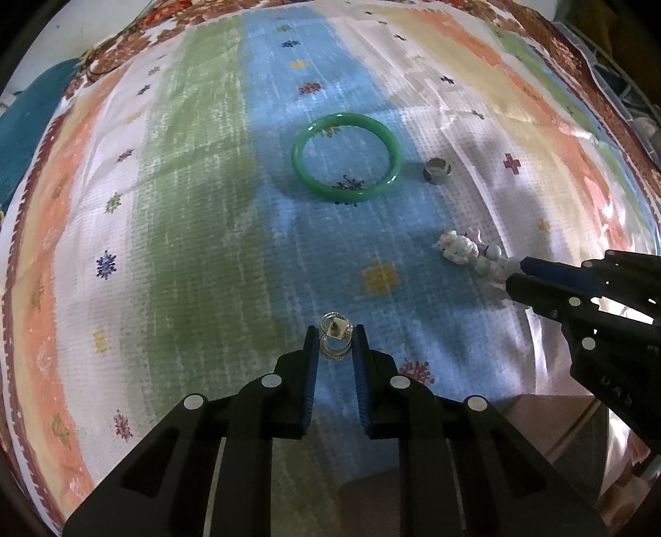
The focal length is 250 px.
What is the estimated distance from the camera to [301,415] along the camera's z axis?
6.8cm

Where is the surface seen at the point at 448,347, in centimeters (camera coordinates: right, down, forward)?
(6.4, 4.2, 12.8)

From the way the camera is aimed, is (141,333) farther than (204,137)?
No

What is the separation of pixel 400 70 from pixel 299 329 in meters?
0.26

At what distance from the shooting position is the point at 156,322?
12.4 centimetres

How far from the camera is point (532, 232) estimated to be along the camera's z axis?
0.14m

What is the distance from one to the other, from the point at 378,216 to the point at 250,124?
12.5cm

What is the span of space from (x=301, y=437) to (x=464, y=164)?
0.630 feet

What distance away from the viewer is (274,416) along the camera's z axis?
6.7 cm

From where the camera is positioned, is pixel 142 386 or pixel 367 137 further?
pixel 367 137

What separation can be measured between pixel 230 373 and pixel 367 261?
0.321 feet

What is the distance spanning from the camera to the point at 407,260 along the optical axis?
0.14 meters

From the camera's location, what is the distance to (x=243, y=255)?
14.1cm

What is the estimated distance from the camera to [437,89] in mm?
181

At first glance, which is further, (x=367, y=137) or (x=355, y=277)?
(x=367, y=137)

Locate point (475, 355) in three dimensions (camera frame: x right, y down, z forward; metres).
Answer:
(0.082, 0.048, 0.126)

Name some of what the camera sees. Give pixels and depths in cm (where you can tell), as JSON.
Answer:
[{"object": "bracelet", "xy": [456, 247]}, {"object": "striped cloth", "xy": [198, 206], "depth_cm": 14.9}, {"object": "wide silver band ring", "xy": [436, 170]}, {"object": "green bangle", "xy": [347, 197]}]

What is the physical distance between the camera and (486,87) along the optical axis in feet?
0.63
